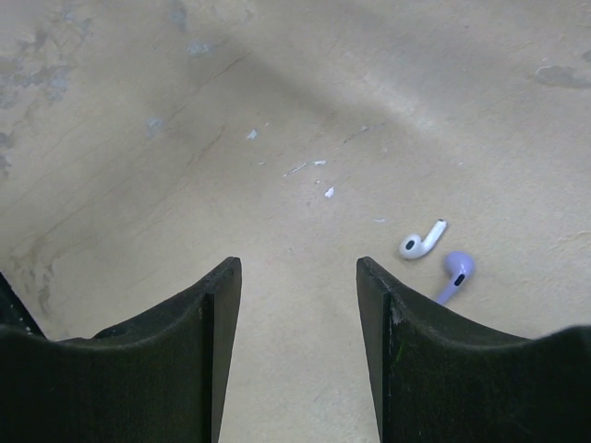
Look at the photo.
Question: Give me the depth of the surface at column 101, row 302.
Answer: 27.2 cm, roughly.

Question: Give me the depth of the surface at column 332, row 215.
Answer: 23.6 cm, roughly.

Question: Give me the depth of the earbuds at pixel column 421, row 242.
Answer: 21.9 cm, roughly.

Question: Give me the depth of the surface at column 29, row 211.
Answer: 30.0 cm, roughly.

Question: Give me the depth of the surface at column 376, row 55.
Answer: 24.2 cm, roughly.

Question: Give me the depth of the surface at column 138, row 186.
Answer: 27.6 cm, roughly.

